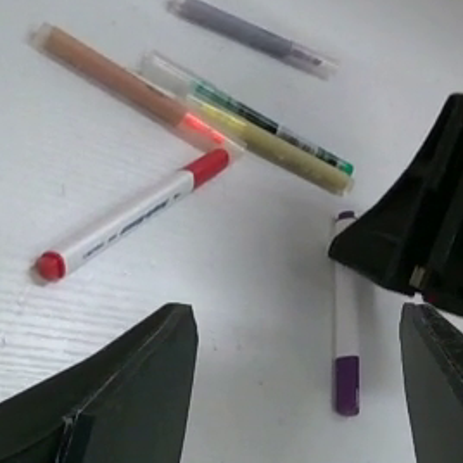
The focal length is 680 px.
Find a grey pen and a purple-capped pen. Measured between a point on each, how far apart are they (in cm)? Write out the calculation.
Grey pen: pixel (185, 7), depth ≈ 39.6 cm
Purple-capped pen: pixel (346, 318), depth ≈ 38.2 cm
Gap across the image ≈ 20.4 cm
Depth gap = 39.6 - 38.2 = 1.4 cm
Total distance = √(gap across the image² + depth gap²) = √(20.4² + 1.4²) = 20.4 cm
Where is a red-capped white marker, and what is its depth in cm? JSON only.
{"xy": [123, 220], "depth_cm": 31.0}
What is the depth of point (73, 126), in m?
0.32
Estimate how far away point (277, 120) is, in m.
0.41
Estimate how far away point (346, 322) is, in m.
0.38
